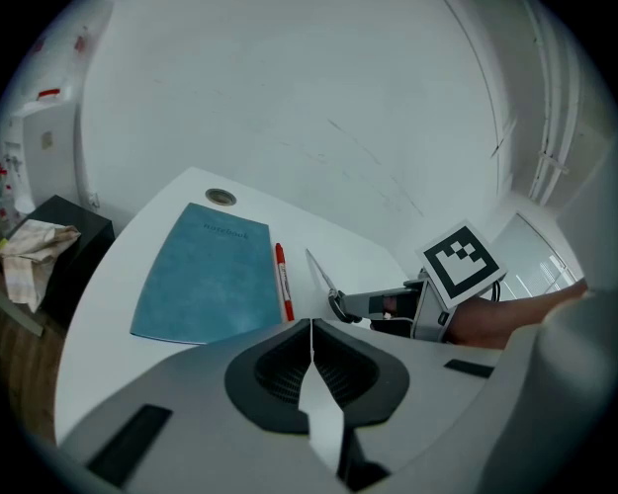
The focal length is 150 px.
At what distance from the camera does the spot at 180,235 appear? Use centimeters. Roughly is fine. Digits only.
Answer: 16
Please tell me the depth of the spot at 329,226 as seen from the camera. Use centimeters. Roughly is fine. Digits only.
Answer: 51
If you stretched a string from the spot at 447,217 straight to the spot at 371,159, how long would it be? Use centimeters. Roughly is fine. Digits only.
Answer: 108
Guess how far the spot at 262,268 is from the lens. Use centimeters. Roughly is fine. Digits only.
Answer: 20
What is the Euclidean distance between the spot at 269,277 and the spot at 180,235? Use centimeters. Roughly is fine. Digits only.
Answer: 13
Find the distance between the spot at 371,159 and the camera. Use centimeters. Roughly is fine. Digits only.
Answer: 61
